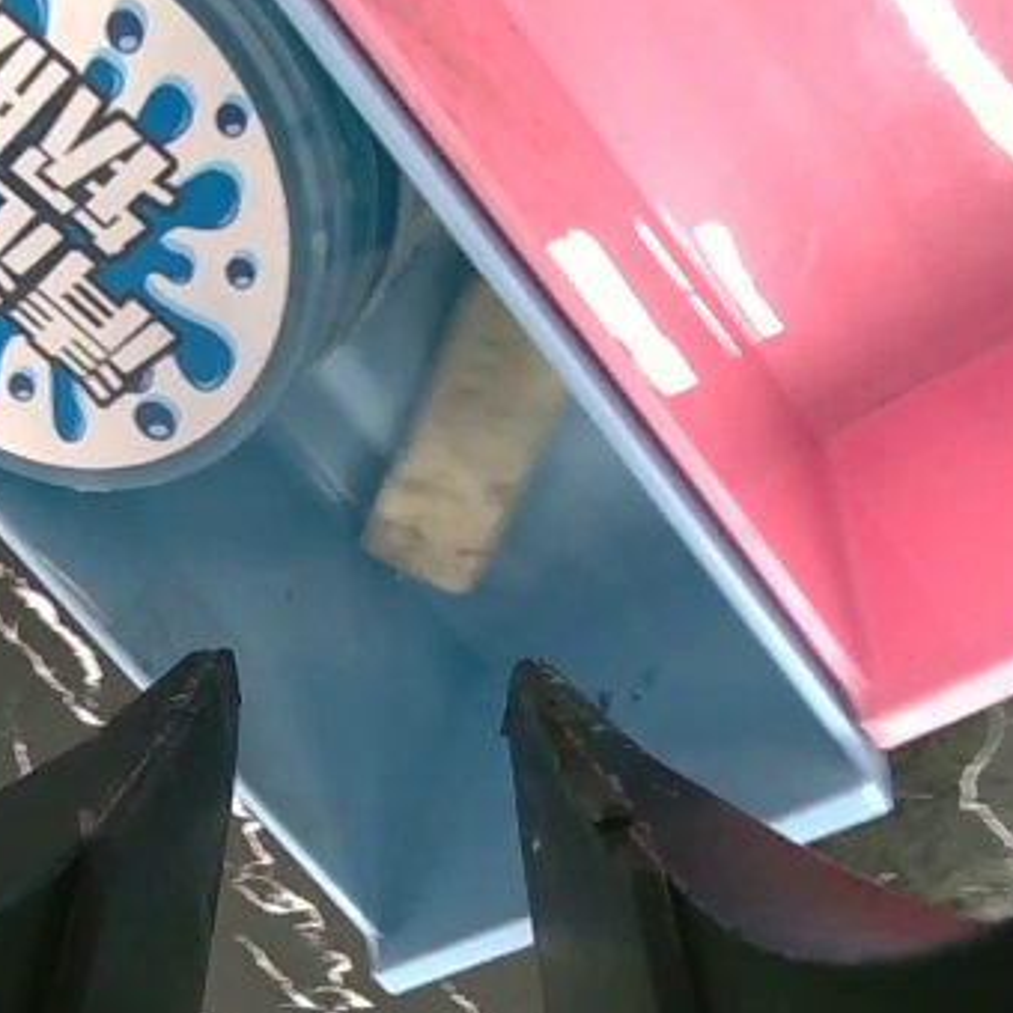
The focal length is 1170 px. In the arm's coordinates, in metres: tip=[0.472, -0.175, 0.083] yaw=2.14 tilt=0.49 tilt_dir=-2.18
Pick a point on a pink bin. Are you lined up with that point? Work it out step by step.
Pink bin: at (773, 156)
Spot straight below the gripper: (437, 520)
Gap right in the image ≈ 0.047 m
Gap up in the image ≈ 0.059 m
Image right, in the arm's axes = (cos(yaw), sin(yaw)) = (cos(2.14), sin(2.14)) = (-0.539, 0.842)
Image up, in the arm's axes = (-sin(yaw), cos(yaw)) = (-0.842, -0.539)
Move = gap right × image right + gap up × image up = 0.047 × (-0.539, 0.842) + 0.059 × (-0.842, -0.539) = (-0.075, 0.008) m
Goal = tip + move = (0.472, -0.175) + (-0.075, 0.008) = (0.397, -0.167) m
Length of the move = √((-0.075)² + 0.008²) = 0.075 m
Lined up (within 0.02 m)? 0.075 ≥ 0.02, so no
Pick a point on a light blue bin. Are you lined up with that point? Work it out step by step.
Light blue bin: at (236, 588)
Spot straight below the gripper: (437, 520)
Gap right in the image ≈ -0.026 m
Gap up in the image ≈ -0.002 m
Image right, in the arm's axes = (cos(yaw), sin(yaw)) = (cos(2.14), sin(2.14)) = (-0.539, 0.842)
Image up, in the arm's axes = (-sin(yaw), cos(yaw)) = (-0.842, -0.539)
Move = gap right × image right + gap up × image up = -0.026 × (-0.539, 0.842) + (-0.002) × (-0.842, -0.539) = (0.016, -0.021) m
Goal = tip + move = (0.472, -0.175) + (0.016, -0.021) = (0.488, -0.196) m
Length of the move = √(0.016² + (-0.021)²) = 0.026 m
Lined up (within 0.02 m)? 0.026 ≥ 0.02, so no
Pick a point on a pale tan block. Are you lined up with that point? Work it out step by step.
Pale tan block: at (460, 469)
Spot straight below the gripper: (437, 520)
Gap right in the image ≈ 0.004 m
Gap up in the image ≈ 0.010 m
Image right, in the arm's axes = (cos(yaw), sin(yaw)) = (cos(2.14), sin(2.14)) = (-0.539, 0.842)
Image up, in the arm's axes = (-sin(yaw), cos(yaw)) = (-0.842, -0.539)
Move = gap right × image right + gap up × image up = 0.004 × (-0.539, 0.842) + 0.010 × (-0.842, -0.539) = (-0.011, -0.002) m
Goal = tip + move = (0.472, -0.175) + (-0.011, -0.002) = (0.461, -0.177) m
Length of the move = √((-0.011)² + (-0.002)²) = 0.011 m
Lined up (within 0.02 m)? 0.011 < 0.02, so yes
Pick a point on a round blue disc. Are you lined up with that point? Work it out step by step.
Round blue disc: at (43, 216)
Spot straight below the gripper: (437, 520)
Gap right in the image ≈ -0.034 m
Gap up in the image ≈ 0.058 m
Image right, in the arm's axes = (cos(yaw), sin(yaw)) = (cos(2.14), sin(2.14)) = (-0.539, 0.842)
Image up, in the arm's axes = (-sin(yaw), cos(yaw)) = (-0.842, -0.539)
Move = gap right × image right + gap up × image up = -0.034 × (-0.539, 0.842) + 0.058 × (-0.842, -0.539) = (-0.031, -0.060) m
Goal = tip + move = (0.472, -0.175) + (-0.031, -0.060) = (0.441, -0.235) m
Length of the move = √((-0.031)² + (-0.060)²) = 0.068 m
Lined up (within 0.02 m)? 0.068 ≥ 0.02, so no
